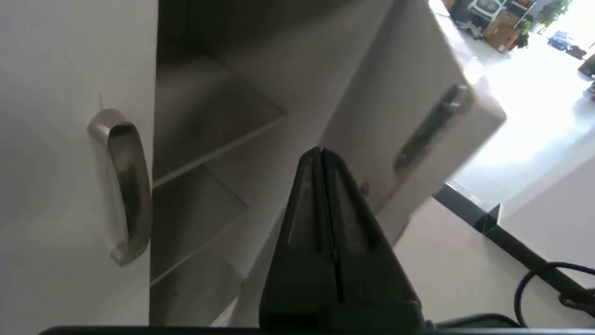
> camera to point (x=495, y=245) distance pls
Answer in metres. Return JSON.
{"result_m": 1.037}
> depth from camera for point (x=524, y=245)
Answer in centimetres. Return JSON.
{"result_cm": 97.8}
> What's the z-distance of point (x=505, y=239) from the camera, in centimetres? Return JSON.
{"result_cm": 100.1}
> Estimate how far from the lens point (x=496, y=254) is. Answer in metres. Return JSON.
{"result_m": 1.019}
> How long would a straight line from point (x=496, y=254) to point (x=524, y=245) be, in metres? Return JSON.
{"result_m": 0.087}
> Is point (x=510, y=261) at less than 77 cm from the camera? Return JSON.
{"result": false}
